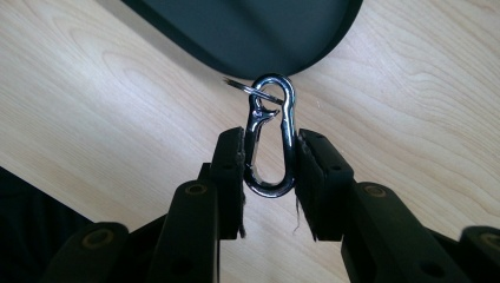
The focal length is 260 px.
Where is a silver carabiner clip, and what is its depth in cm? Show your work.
Location: (261, 114)
Opposite edges: (259, 78), (280, 195)
Size in the image = sqrt((280 - 259)^2 + (195 - 78)^2) = 119 px
Physical size ≈ 4.4 cm
Depth = focal length * physical size / size in the image = 260 * 4.4 / 119 = 9.6 cm
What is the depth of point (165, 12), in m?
0.20
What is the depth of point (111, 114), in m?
0.22
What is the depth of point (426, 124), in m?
0.23
